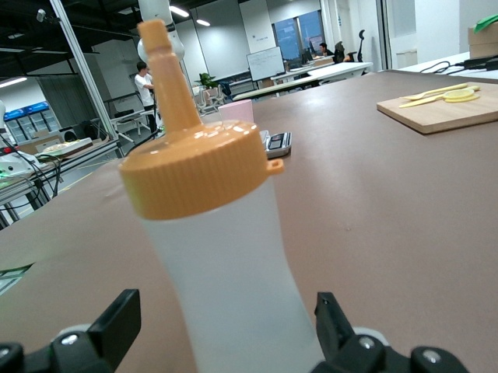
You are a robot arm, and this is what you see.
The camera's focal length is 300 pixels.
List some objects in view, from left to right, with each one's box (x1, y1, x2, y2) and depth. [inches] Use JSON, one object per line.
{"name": "pink cup", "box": [218, 99, 254, 123], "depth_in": 25.3}
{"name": "gray calculator", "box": [260, 131, 292, 159], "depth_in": 25.1}
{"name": "wooden cutting board", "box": [377, 82, 498, 134], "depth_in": 22.5}
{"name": "yellow plastic utensil", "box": [399, 86, 480, 108], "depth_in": 25.4}

